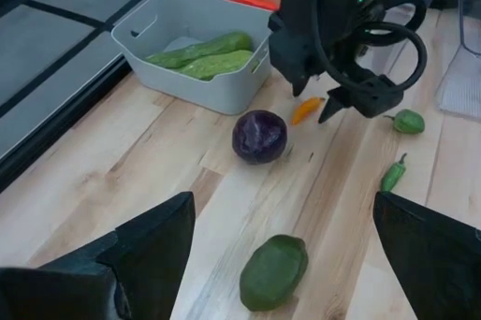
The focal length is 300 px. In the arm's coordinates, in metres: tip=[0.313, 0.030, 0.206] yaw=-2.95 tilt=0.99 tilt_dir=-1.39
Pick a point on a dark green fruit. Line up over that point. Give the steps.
Dark green fruit: pixel (275, 268)
Going straight down, the gripper lands at: (266, 304)
Gap right in the image ~ 0.007 m
Gap up in the image ~ 0.027 m
Image right, in the arm's axes = (cos(yaw), sin(yaw)) = (cos(-2.95), sin(-2.95)) = (-0.982, -0.190)
Image up, in the arm's axes = (-sin(yaw), cos(yaw)) = (0.190, -0.982)
Move = gap right * image right + gap up * image up = 0.007 * (-0.982, -0.190) + 0.027 * (0.190, -0.982) = (-0.002, -0.028) m
New position = tip + move = (0.313, 0.030) + (-0.002, -0.028) = (0.311, 0.002) m
Length of the move = sqrt((-0.002)**2 + (-0.028)**2) = 0.028 m
Lined up already (within 0.02 m)? 0.028 >= 0.02, so no
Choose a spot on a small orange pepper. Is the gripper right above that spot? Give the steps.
Small orange pepper: pixel (311, 105)
Going straight down, the gripper lands at: (266, 304)
Gap right in the image ~ 0.065 m
Gap up in the image ~ 0.247 m
Image right, in the arm's axes = (cos(yaw), sin(yaw)) = (cos(-2.95), sin(-2.95)) = (-0.982, -0.190)
Image up, in the arm's axes = (-sin(yaw), cos(yaw)) = (0.190, -0.982)
Move = gap right * image right + gap up * image up = 0.065 * (-0.982, -0.190) + 0.247 * (0.190, -0.982) = (-0.017, -0.255) m
New position = tip + move = (0.313, 0.030) + (-0.017, -0.255) = (0.296, -0.225) m
Length of the move = sqrt((-0.017)**2 + (-0.255)**2) = 0.256 m
Lined up (within 0.02 m)? 0.256 >= 0.02, so no
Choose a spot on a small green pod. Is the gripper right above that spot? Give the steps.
Small green pod: pixel (408, 120)
Going straight down, the gripper lands at: (266, 304)
Gap right in the image ~ 0.181 m
Gap up in the image ~ 0.208 m
Image right, in the arm's axes = (cos(yaw), sin(yaw)) = (cos(-2.95), sin(-2.95)) = (-0.982, -0.190)
Image up, in the arm's axes = (-sin(yaw), cos(yaw)) = (0.190, -0.982)
Move = gap right * image right + gap up * image up = 0.181 * (-0.982, -0.190) + 0.208 * (0.190, -0.982) = (-0.138, -0.239) m
New position = tip + move = (0.313, 0.030) + (-0.138, -0.239) = (0.175, -0.209) m
Length of the move = sqrt((-0.138)**2 + (-0.239)**2) = 0.276 m
Lined up (within 0.02 m)? 0.276 >= 0.02, so no
